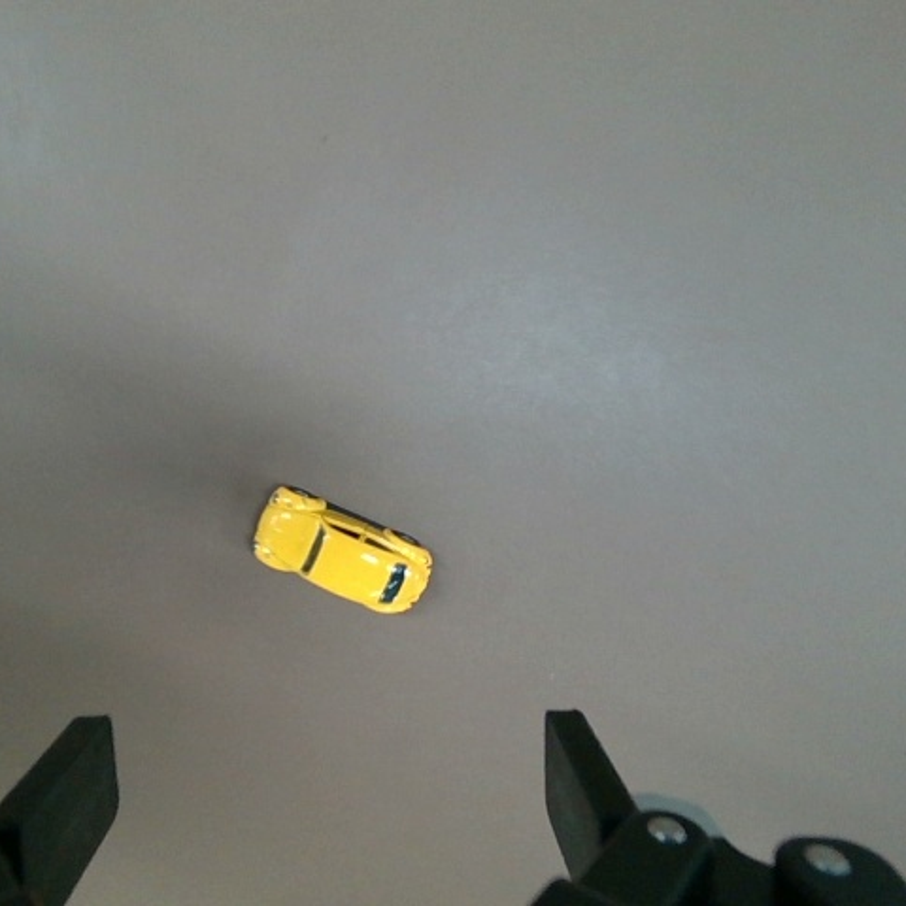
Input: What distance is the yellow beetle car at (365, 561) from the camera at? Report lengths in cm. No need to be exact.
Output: 41cm
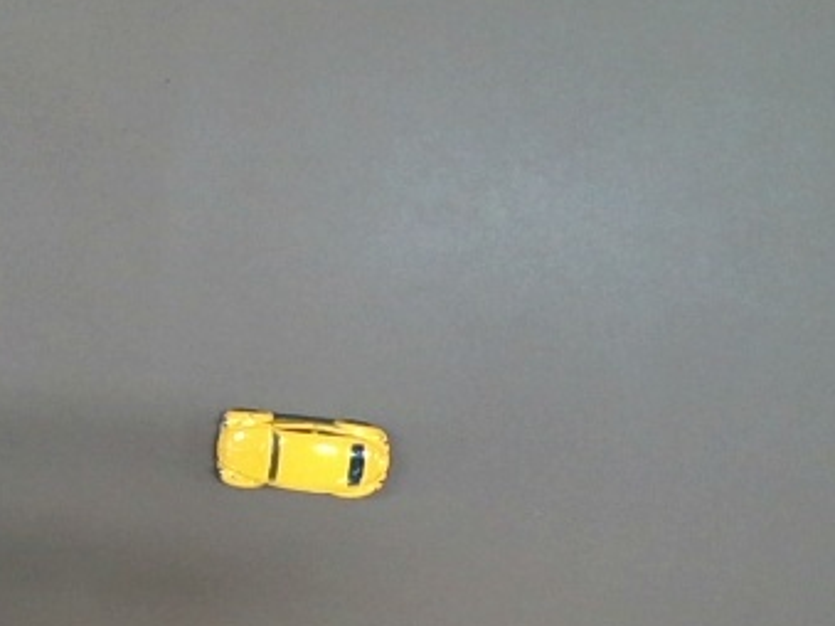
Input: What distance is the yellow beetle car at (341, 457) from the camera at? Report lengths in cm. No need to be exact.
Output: 56cm
